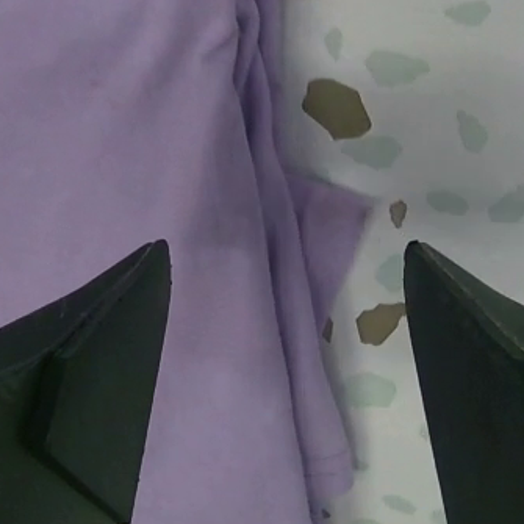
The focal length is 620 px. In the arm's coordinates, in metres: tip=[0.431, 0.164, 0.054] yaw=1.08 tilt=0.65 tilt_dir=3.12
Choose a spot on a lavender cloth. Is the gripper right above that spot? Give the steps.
Lavender cloth: at (22, 105)
Going straight down, the gripper lands at: (331, 201)
Offset right in the picture ≈ -0.093 m
Offset up in the picture ≈ 0.027 m
Picture right, in the arm's axes = (cos(yaw), sin(yaw)) = (cos(1.08), sin(1.08)) = (0.471, 0.882)
Picture up, in the arm's axes = (-sin(yaw), cos(yaw)) = (-0.882, 0.471)
Move = offset right × picture right + offset up × picture up = -0.093 × (0.471, 0.882) + 0.027 × (-0.882, 0.471) = (-0.068, -0.069) m
New position = tip + move = (0.431, 0.164) + (-0.068, -0.069) = (0.363, 0.095) m
Length of the move = √((-0.068)² + (-0.069)²) = 0.097 m
Lined up (within 0.02 m)? 0.097 ≥ 0.02, so no
